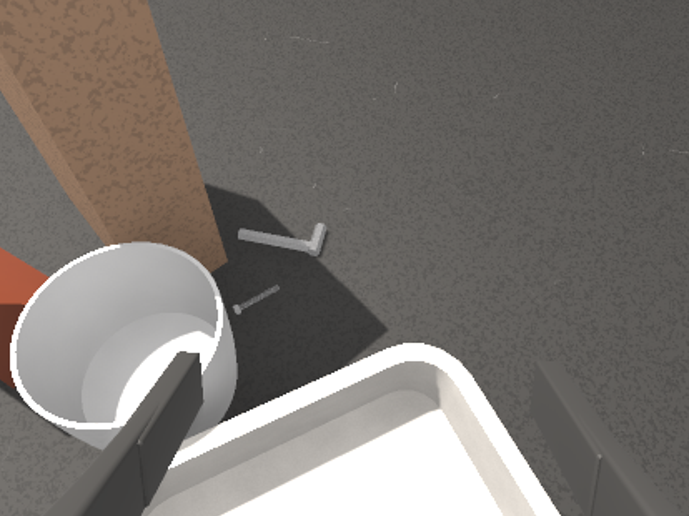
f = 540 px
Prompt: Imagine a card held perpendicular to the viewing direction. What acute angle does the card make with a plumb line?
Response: 57 deg.

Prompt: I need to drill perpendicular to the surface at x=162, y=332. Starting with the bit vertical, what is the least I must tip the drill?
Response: 0 deg.

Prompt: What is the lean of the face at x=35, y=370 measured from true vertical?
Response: 1 deg.

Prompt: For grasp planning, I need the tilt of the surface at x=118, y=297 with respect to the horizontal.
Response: 86 deg.

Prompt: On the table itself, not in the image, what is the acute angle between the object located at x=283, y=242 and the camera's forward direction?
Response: 78 deg.

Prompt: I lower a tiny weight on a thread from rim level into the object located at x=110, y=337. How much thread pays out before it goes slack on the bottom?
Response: 52 millimetres.

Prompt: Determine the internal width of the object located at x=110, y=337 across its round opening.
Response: 70 millimetres.

